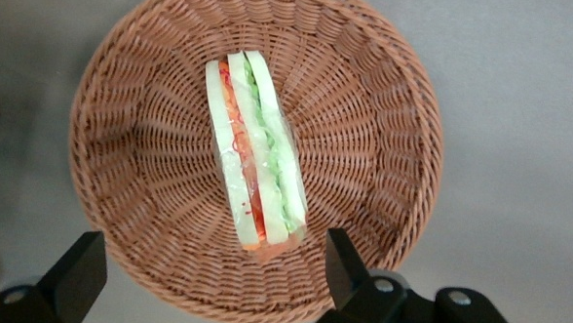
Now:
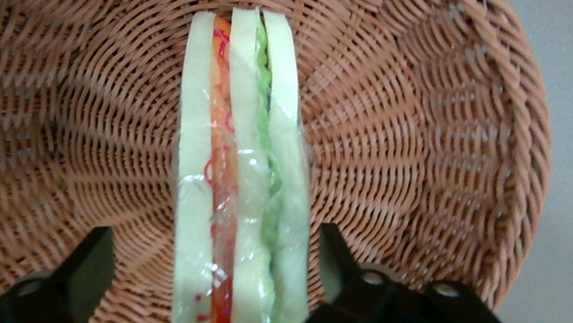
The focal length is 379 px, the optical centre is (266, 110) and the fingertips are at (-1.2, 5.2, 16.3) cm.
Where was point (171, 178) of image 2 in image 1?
[215, 169]
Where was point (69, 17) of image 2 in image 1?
[132, 84]
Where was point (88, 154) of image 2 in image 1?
[160, 168]
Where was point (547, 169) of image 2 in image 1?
[439, 158]
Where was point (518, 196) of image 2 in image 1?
[425, 174]
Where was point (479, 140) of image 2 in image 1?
[407, 139]
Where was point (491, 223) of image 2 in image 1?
[412, 193]
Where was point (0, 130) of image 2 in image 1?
[107, 162]
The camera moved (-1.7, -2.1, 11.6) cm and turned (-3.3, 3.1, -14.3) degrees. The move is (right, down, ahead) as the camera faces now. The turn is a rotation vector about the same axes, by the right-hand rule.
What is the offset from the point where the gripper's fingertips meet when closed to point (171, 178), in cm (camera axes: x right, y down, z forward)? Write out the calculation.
Same point in image 1: (215, 169)
Lens distortion: small
Corrected for the turn = (215, 169) rotated by (3.3, -3.1, 14.3) degrees = (184, 131)
Shift in y = 131 - 178 = -47 px
Pixels from centre = 131 - 110 = 21 px
Depth = (focal length * move down - pixels from centre * move ahead) / shift = (379 * (-2.1) - 21 * 11.6) / (-47) = (-795.9 - 243.6) / (-47) = -1039.5 / (-47) = 22.1 cm
Right of the camera = (x - centre x) * depth / focal length = (171 - 266) * 22.1 / 379 = -5.5 cm
Down from the camera = (y - centre y) * depth / focal length = (178 - 110) * 22.1 / 379 = 4.0 cm
Offset = (right, down, depth) - fingertips = (-5.5, 4.0, 22.1) - (-1.2, 5.2, 16.3) = (-4.3, -1.2, 5.8) cm
Between the fingers? no
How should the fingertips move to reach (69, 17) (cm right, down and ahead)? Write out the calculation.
Same point in image 1: (132, 84)
Lens distortion: small
Corrected for the turn = (132, 84) rotated by (3.3, -3.1, 14.3) degrees = (121, 26)
Shift in x = 121 - 69 = 52 px
Pixels from centre = 121 - 266 = -145 px
Depth = (focal length * move right - pixels from centre * move ahead) / shift = (379 * (-1.7) - (-145) * 11.6) / 52 = (-644.3 - (-1682)) / 52 = 1037.7 / 52 = 20.0 cm
Right of the camera = (x - centre x) * depth / focal length = (69 - 266) * 20.0 / 379 = -10.4 cm
Down from the camera = (y - centre y) * depth / focal length = (17 - 110) * 20.0 / 379 = -4.9 cm
Offset = (right, down, depth) - fingertips = (-10.4, -4.9, 20.0) - (-1.2, 5.2, 16.3) = (-9.2, -10.1, 3.7) cm
Between the fingers? no
